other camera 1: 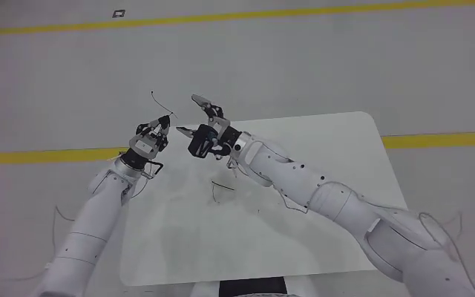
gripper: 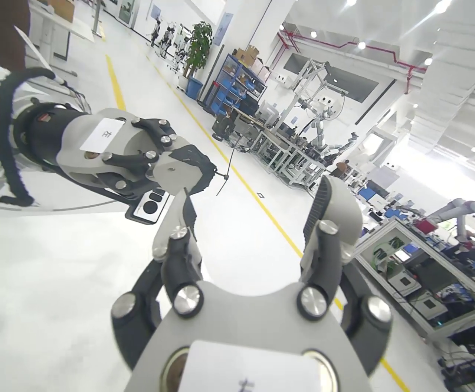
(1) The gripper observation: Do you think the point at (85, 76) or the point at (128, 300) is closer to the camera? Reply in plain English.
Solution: Between the point at (85, 76) and the point at (128, 300), the one more in the foreground is the point at (128, 300).
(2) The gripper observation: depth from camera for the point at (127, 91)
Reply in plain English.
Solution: Relative to the camera, the point at (127, 91) sits at a depth of 287 cm.
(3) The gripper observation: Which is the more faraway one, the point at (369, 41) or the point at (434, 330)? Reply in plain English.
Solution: Between the point at (434, 330) and the point at (369, 41), the one that lies farther from the camera is the point at (369, 41).
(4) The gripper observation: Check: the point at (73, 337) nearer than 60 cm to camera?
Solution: yes
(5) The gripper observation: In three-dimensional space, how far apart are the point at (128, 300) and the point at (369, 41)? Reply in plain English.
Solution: A string stretched from the point at (128, 300) to the point at (369, 41) would measure 695 cm.
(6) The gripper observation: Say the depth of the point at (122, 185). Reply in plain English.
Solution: The distance from the camera to the point at (122, 185) comes out to 14 cm.
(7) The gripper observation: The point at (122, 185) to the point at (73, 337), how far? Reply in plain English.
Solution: The direct distance between the point at (122, 185) and the point at (73, 337) works out to 31 cm.
